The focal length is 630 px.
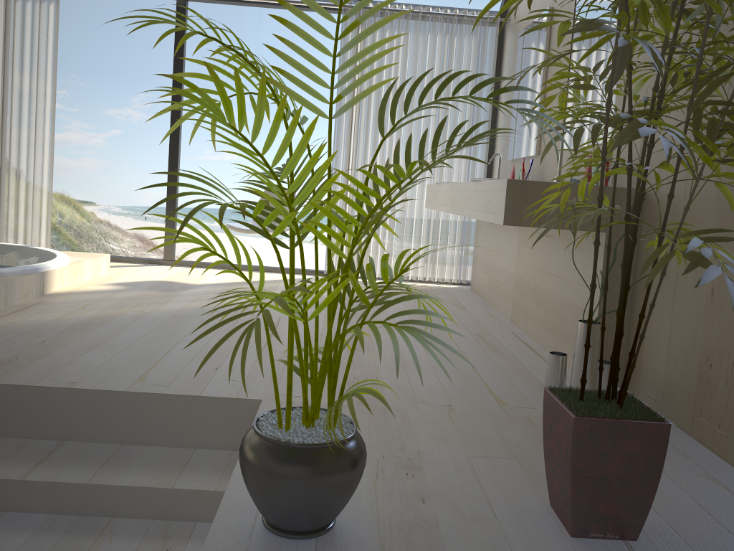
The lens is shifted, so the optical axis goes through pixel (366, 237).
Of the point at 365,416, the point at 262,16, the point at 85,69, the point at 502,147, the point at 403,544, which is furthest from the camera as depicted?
the point at 262,16

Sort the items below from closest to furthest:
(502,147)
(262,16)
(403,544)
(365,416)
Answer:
(403,544)
(365,416)
(502,147)
(262,16)

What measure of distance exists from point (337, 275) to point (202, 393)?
36.8 inches

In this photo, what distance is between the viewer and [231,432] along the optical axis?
6.66 ft

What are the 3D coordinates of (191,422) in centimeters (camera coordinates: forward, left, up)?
(203, 56, -59)

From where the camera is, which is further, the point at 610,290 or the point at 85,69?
the point at 85,69

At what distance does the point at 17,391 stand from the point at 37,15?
370 centimetres

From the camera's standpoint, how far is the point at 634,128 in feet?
3.65

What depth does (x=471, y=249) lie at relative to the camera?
496 cm

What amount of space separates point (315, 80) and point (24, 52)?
4426 mm

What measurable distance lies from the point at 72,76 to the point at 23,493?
13.5 metres

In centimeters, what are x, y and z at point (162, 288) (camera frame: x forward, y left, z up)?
(394, 127, -31)

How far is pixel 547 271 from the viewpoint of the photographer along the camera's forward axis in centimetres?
307

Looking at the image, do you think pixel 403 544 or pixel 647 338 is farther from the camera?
pixel 647 338

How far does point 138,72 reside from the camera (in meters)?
14.1

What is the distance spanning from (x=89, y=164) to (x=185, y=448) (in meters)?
13.2

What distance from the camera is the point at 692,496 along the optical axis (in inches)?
61.6

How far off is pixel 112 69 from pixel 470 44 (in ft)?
37.0

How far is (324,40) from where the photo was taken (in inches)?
588

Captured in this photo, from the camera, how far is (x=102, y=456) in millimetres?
1925

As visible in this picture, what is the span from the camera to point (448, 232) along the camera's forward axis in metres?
4.89

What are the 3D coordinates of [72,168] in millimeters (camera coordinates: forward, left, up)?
(13627, 6319, 1484)

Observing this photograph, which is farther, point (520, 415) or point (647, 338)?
point (647, 338)
